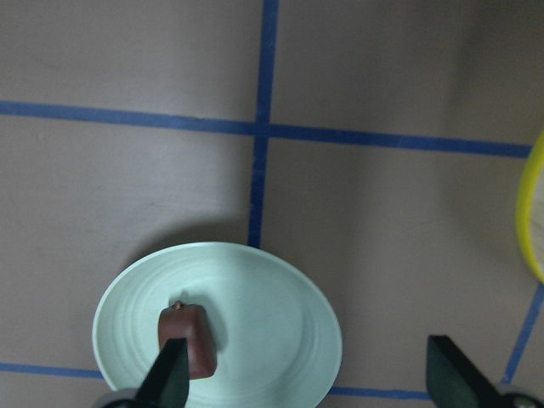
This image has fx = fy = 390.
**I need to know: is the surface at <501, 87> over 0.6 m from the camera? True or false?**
False

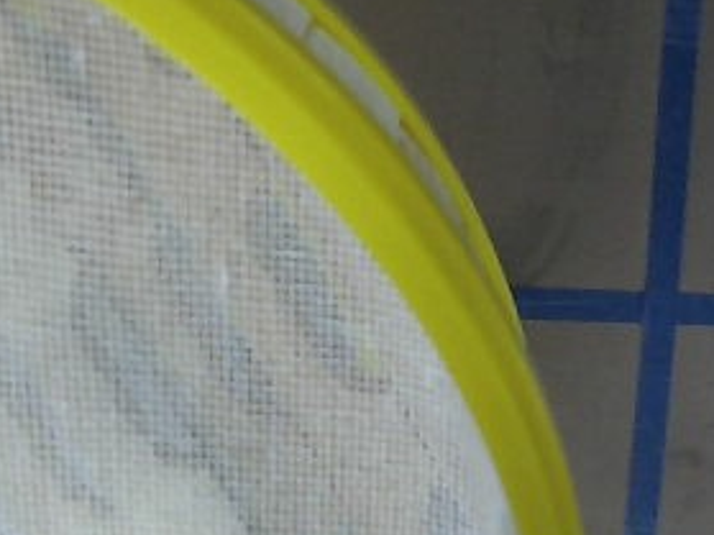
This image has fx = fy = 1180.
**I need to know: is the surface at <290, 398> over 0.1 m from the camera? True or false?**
True

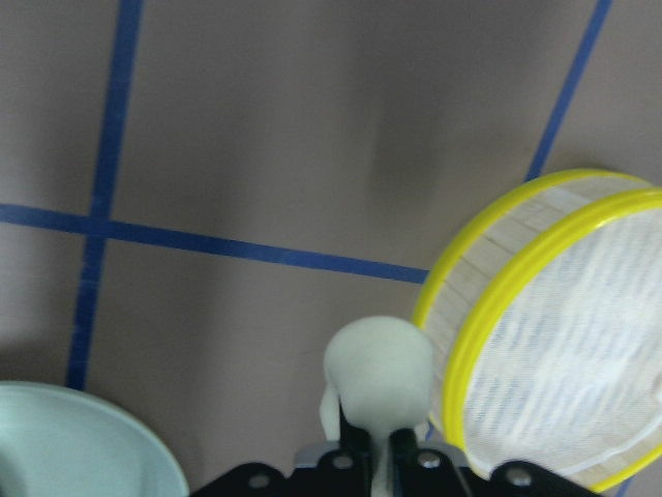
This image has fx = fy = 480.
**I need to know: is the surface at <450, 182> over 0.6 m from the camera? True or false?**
False

